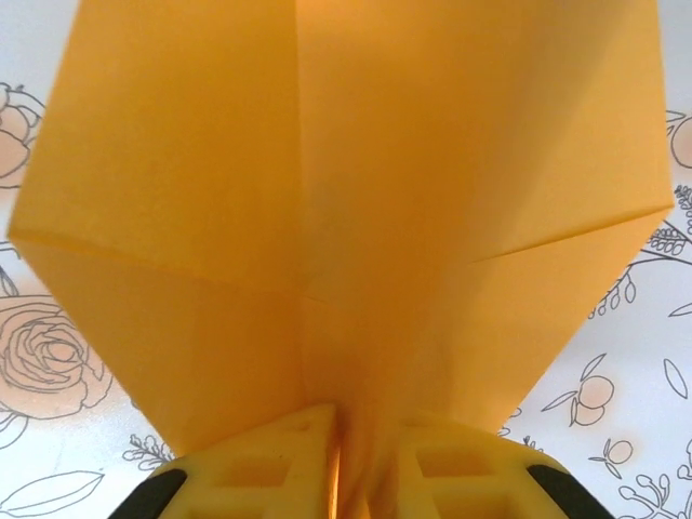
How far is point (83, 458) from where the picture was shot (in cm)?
8.6

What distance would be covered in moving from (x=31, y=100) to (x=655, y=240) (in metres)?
0.127

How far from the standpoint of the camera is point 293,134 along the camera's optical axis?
76 millimetres

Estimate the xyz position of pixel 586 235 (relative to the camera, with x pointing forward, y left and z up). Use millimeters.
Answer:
(75, -43, 4)

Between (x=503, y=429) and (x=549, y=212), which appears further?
(x=503, y=429)

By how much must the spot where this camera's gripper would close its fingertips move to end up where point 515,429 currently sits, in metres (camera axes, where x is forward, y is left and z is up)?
(0.007, -0.039, -0.005)

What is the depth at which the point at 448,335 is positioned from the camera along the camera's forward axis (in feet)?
0.267

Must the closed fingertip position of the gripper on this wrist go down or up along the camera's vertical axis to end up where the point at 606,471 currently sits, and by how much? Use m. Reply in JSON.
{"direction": "down", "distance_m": 0.019}

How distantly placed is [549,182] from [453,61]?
1.10 inches

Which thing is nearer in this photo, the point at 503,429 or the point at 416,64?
the point at 416,64

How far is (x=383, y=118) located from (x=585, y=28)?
1.47 inches

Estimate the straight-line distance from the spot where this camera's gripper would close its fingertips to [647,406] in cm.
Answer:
7.4

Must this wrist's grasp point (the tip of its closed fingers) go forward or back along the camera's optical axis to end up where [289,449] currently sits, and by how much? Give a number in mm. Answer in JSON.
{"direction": "back", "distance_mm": 24}

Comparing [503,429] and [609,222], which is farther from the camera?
[503,429]

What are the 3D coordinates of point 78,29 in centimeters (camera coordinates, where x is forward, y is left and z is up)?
(6.5, 4.2, 3.6)

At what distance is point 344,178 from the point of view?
0.079m

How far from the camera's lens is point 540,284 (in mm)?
78

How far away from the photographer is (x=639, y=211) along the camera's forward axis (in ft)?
0.244

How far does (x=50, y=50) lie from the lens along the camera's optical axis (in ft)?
0.226

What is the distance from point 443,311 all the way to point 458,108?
0.038 m

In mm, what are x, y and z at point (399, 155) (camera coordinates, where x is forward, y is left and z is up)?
(79, -9, 20)

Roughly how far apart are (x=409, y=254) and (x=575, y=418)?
0.205 feet

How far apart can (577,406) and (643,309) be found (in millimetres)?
28

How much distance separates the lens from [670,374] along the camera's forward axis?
10.3cm

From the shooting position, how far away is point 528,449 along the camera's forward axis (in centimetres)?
6.8
